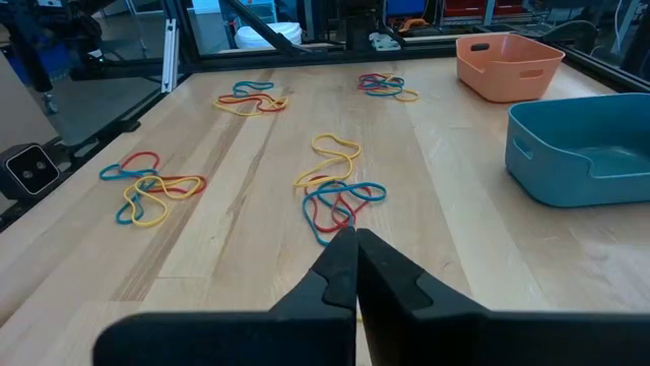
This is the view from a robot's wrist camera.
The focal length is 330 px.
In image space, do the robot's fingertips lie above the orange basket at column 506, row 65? no
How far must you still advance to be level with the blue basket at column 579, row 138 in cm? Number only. 24
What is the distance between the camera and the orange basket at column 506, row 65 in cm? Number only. 43
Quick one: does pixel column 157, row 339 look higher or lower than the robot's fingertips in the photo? lower
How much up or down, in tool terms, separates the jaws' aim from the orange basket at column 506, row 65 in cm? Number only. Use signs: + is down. -5
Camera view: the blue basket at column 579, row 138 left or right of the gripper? right
